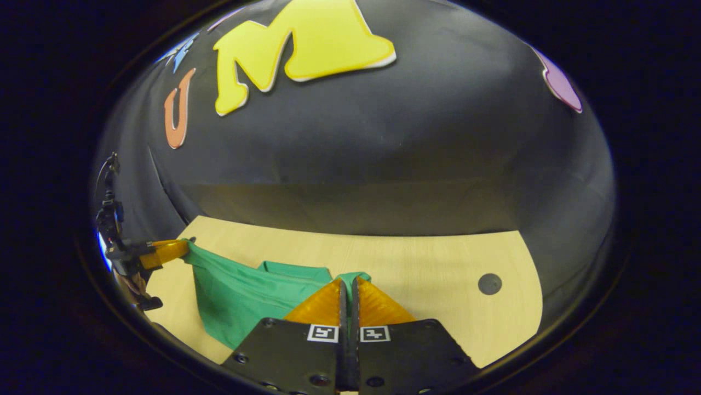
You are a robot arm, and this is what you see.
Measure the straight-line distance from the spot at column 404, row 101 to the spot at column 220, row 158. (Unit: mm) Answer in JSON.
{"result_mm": 366}
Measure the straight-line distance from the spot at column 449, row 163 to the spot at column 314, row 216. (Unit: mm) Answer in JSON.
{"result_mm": 265}
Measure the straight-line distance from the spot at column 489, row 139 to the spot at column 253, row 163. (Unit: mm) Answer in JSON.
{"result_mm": 375}
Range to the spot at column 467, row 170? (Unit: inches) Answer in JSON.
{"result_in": 8.0}
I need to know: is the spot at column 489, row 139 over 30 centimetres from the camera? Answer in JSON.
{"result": false}
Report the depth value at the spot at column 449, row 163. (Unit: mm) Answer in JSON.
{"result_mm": 202}
